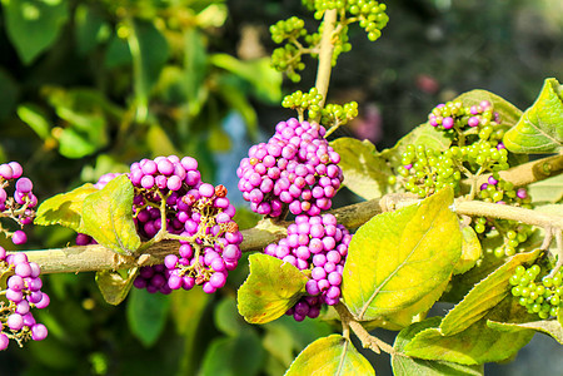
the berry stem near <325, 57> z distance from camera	10.7 inches
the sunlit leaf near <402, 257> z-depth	9.1 inches
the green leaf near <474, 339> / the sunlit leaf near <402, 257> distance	1.3 inches
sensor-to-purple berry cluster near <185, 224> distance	9.2 inches
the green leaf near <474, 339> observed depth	9.6 inches
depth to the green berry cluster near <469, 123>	10.3 inches
